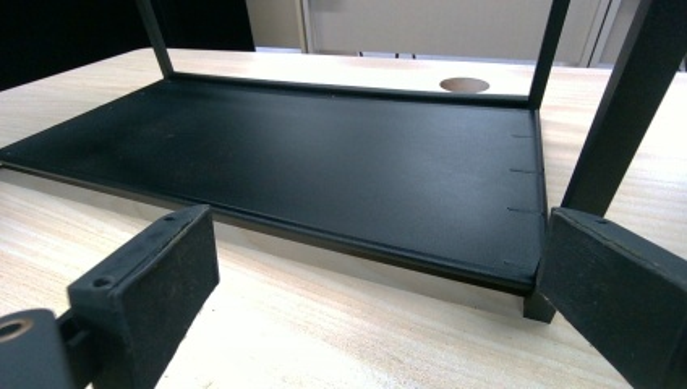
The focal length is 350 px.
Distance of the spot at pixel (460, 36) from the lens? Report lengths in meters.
1.280 meters
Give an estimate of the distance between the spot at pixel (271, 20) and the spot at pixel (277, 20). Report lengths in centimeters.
3.4 centimeters
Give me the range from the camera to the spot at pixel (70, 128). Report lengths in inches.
11.8 inches
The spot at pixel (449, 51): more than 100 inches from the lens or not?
No
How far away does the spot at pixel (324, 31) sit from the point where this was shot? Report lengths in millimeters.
1502 millimeters
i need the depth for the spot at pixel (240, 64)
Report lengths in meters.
0.459 meters
